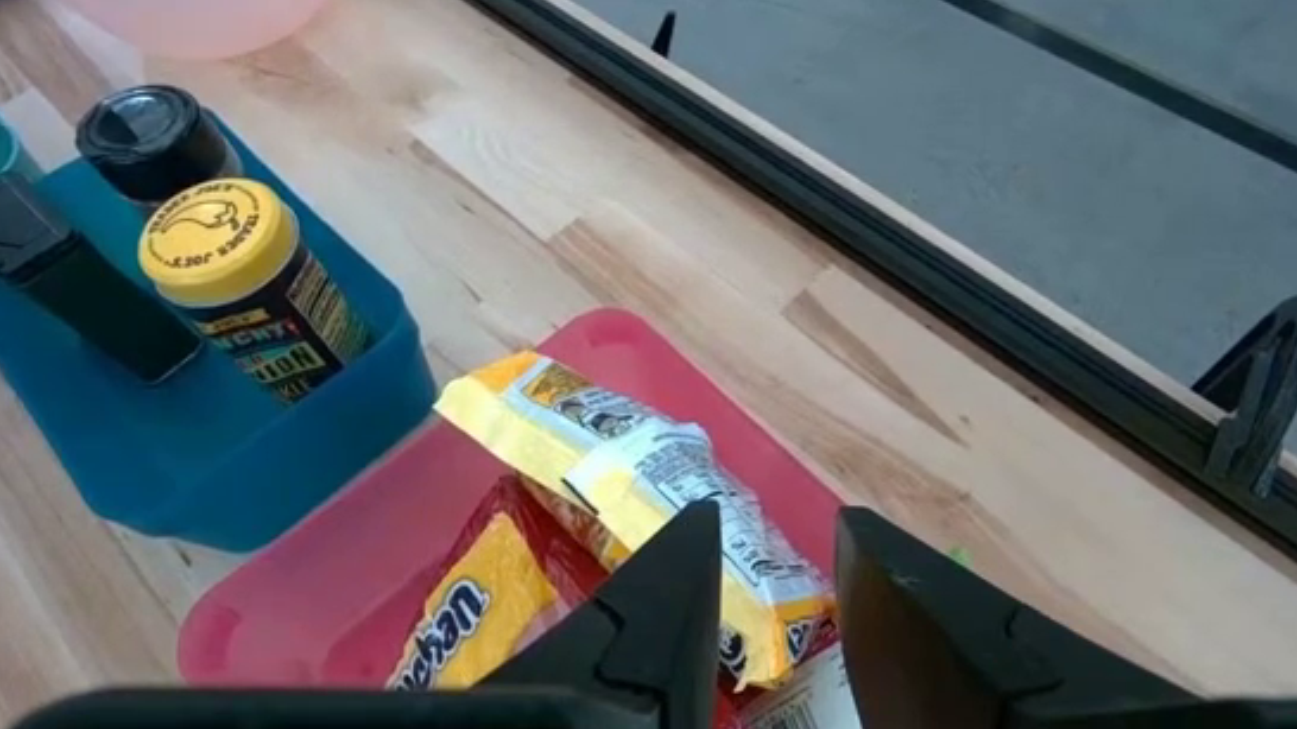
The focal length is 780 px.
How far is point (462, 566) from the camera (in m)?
0.22
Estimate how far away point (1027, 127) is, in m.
1.64
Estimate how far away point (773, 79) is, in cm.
173.7
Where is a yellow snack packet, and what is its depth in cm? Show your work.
Position in the image: (621, 459)
Edges: (599, 549), (704, 434)
Apparent size = sqrt((704 - 599)^2 + (549 - 434)^2) = 156 px
Real size ≈ 4.3 cm
Depth = focal length * real size / apparent size = 780 * 4.3 / 156 = 21.5 cm
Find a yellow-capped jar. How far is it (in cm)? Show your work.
Position in the image: (229, 262)
Edges: (197, 327), (306, 246)
Apparent size = sqrt((306 - 197)^2 + (327 - 246)^2) = 136 px
Real size ≈ 4.6 cm
Depth = focal length * real size / apparent size = 780 * 4.6 / 136 = 26.4 cm
